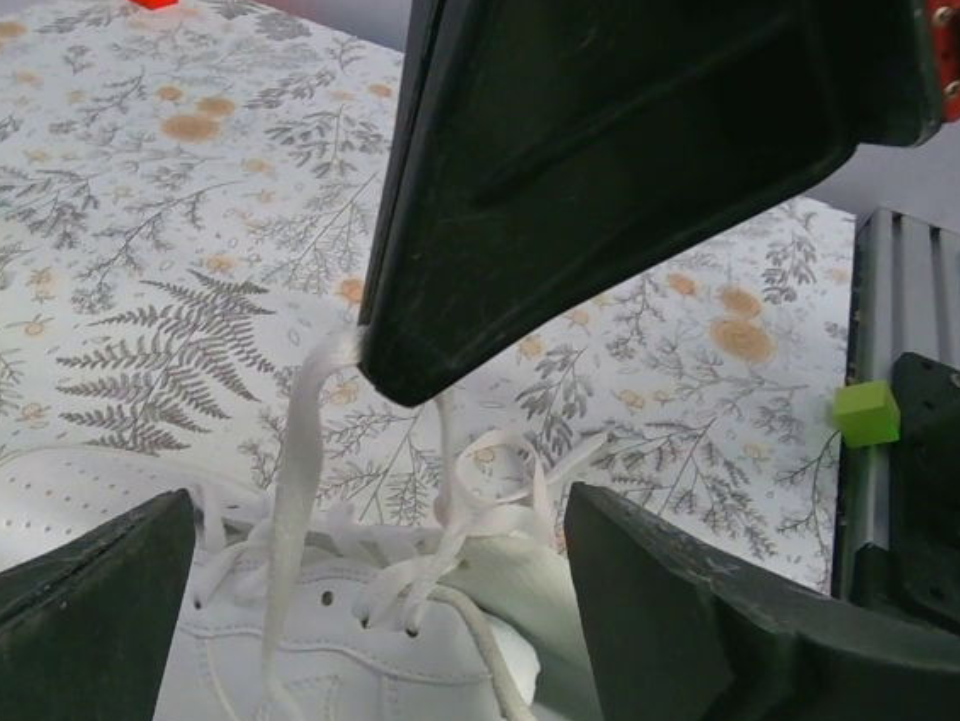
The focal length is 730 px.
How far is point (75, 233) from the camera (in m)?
0.430
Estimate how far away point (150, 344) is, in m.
0.377
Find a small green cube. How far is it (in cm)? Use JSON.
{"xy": [865, 412], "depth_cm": 39.3}
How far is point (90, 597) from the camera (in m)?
0.099
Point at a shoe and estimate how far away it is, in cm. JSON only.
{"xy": [344, 658], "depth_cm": 18.2}
